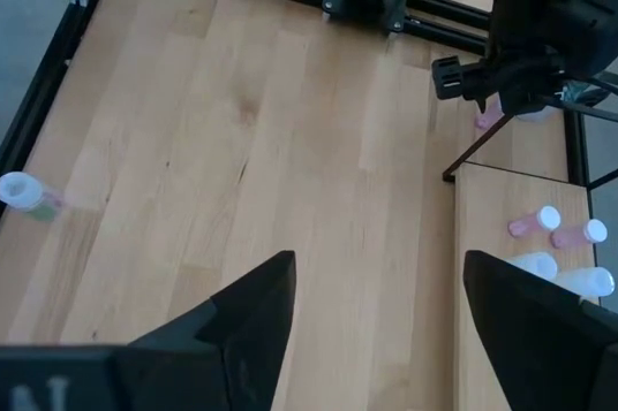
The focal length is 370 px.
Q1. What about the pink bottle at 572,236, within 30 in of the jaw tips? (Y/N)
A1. Y

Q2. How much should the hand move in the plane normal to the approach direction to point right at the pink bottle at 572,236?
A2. 10.9 in right; 5.7 in down

